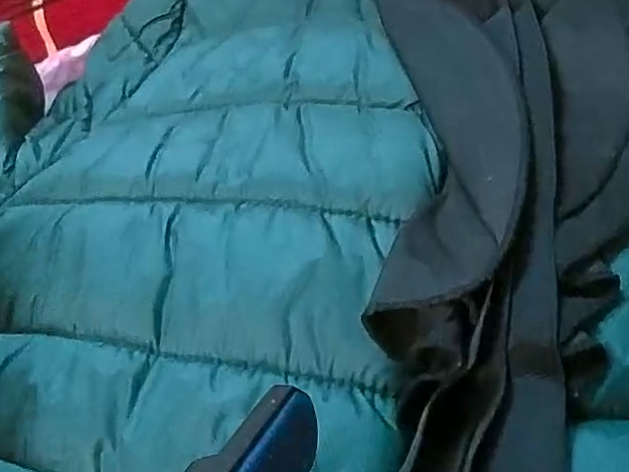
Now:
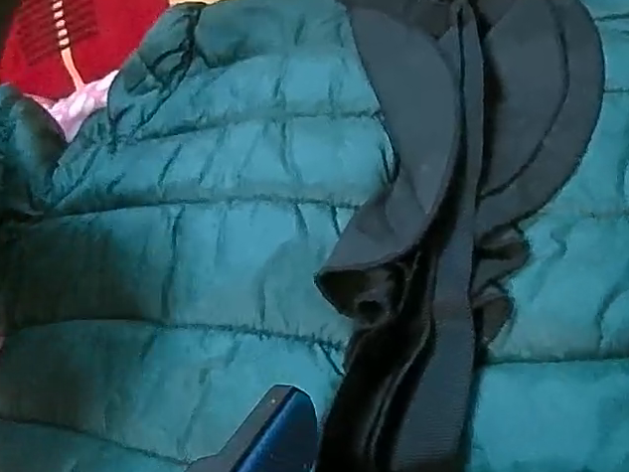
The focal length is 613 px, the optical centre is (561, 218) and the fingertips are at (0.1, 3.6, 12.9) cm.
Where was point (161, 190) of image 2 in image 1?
[149, 182]
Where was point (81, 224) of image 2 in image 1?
[51, 216]
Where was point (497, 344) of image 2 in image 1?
[591, 399]
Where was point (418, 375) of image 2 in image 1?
[498, 434]
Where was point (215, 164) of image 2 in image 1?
[216, 155]
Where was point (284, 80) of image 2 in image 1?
[297, 58]
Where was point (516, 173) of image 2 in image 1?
[594, 191]
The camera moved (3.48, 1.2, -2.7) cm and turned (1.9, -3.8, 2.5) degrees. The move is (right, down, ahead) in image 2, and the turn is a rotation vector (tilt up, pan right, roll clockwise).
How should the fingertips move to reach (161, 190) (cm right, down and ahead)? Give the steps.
Same point in image 1: (149, 182)
Lens distortion: too large to triangulate
Depth by eye ≈ 21.2 cm
Right of the camera ≈ -16.4 cm
Down from the camera ≈ -1.2 cm
Offset = (right, down, depth) − fingertips = (-16.4, -1.2, 21.2) − (0.1, 3.6, 12.9) = (-16.5, -4.8, 8.3) cm
Between the fingers? no
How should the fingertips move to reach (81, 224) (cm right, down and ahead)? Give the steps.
Same point in image 1: (51, 216)
Lens distortion: too large to triangulate
Depth by eye ≈ 20.6 cm
Right of the camera ≈ -20.8 cm
Down from the camera ≈ 0.2 cm
Offset = (right, down, depth) − fingertips = (-20.8, 0.2, 20.6) − (0.1, 3.6, 12.9) = (-20.9, -3.4, 7.7) cm
Between the fingers? no
